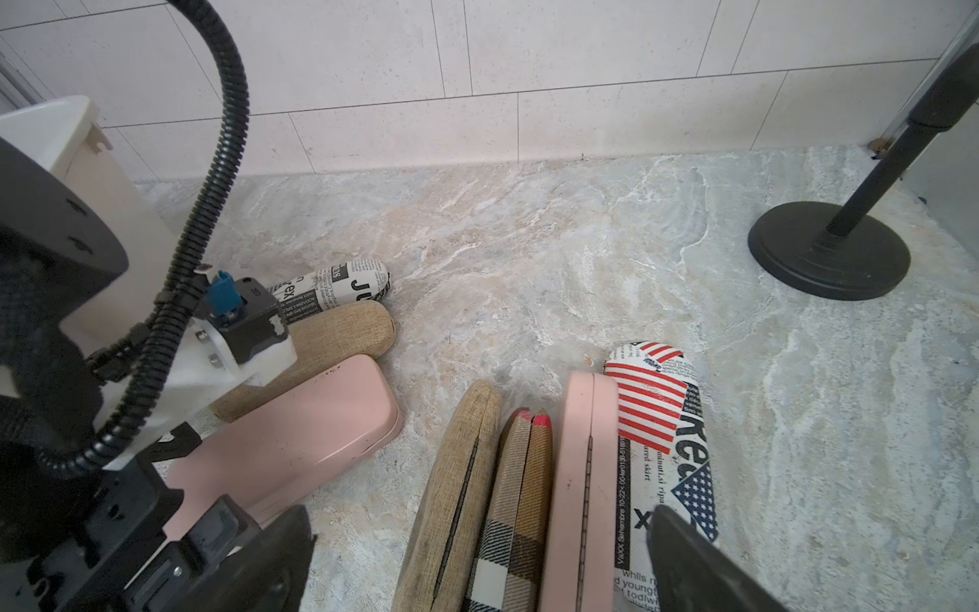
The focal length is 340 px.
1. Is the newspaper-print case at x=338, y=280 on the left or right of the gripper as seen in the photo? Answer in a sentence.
The side of the gripper that the newspaper-print case at x=338, y=280 is on is the left.
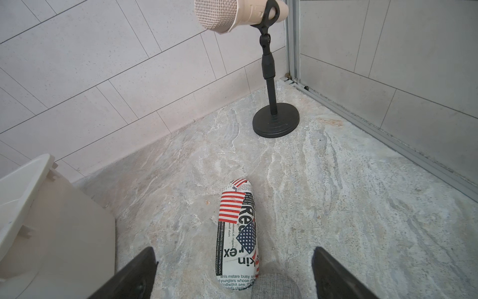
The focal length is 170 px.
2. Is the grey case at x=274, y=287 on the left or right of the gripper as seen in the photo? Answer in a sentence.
The side of the gripper that the grey case at x=274, y=287 is on is the right.
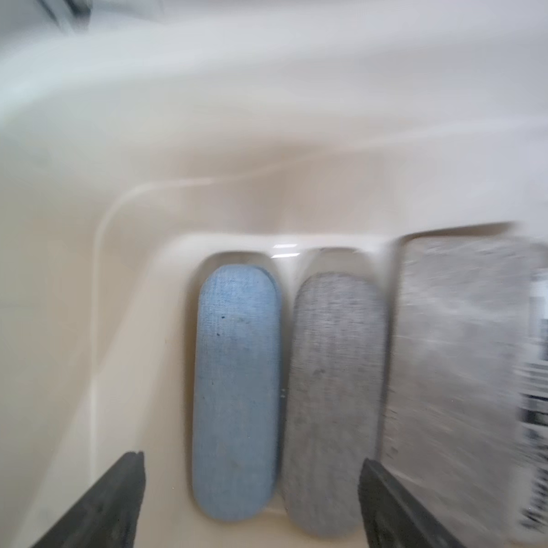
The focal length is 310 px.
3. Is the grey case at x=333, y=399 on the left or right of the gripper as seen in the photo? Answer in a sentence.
The side of the gripper that the grey case at x=333, y=399 is on is the right.
